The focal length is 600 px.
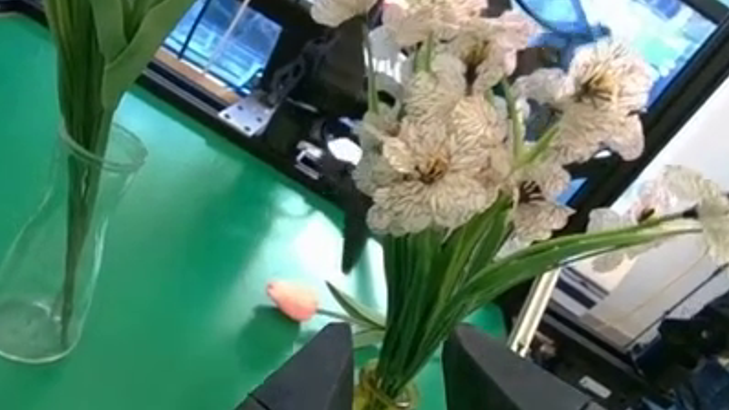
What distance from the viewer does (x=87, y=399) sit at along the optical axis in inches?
13.72

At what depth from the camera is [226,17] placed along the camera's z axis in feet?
3.67

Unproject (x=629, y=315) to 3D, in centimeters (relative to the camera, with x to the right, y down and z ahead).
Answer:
(154.6, 65.4, 352.5)

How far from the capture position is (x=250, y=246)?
0.61 meters

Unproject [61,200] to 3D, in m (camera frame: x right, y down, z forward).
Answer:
(-0.158, -0.003, 0.299)

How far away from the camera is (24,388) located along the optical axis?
1.083ft

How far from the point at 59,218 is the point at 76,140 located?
0.04 meters

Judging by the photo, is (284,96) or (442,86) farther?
(284,96)

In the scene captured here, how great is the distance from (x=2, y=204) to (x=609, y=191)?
2.120 feet

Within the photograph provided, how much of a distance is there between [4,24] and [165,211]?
1.178 feet

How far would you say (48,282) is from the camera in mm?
319

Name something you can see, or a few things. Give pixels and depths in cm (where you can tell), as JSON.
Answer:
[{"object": "pink tulip", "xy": [290, 299], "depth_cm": 52.7}, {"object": "clear glass vase", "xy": [52, 273]}]

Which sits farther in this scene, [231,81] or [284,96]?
[231,81]

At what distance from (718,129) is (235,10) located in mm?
2741

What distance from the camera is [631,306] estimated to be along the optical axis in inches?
138.22

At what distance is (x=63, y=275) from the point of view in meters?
0.32

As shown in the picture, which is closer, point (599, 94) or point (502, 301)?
point (599, 94)

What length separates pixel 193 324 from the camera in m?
0.46
